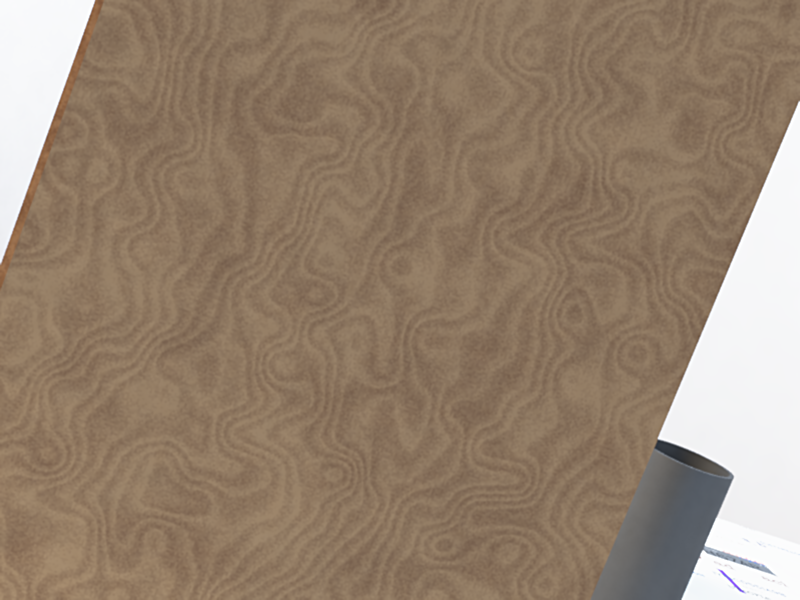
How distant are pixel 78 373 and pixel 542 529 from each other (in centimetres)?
19.4

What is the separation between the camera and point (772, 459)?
4978 millimetres

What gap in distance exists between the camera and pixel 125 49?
0.679 meters

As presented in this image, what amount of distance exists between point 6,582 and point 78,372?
0.089 metres

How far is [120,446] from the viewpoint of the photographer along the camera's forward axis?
70.9 centimetres

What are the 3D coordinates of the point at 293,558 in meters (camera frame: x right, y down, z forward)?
(-0.042, 0.102, 0.727)

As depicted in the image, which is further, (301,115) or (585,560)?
(585,560)

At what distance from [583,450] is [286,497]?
0.119 metres

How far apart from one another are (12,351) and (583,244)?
0.730 ft

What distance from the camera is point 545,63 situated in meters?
0.699

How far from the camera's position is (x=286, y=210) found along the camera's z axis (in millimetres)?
698

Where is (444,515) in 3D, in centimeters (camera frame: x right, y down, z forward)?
(1.8, 8.6, 73.0)

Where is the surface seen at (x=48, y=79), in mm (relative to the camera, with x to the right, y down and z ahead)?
(-901, -566, 4720)

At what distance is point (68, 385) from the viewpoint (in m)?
0.702

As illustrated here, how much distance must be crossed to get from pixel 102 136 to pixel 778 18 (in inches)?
10.27

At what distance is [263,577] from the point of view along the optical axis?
727 mm

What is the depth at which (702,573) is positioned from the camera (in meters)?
1.437

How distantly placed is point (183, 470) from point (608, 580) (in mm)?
566

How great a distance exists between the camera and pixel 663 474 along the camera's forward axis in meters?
1.205

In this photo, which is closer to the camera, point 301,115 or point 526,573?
point 301,115
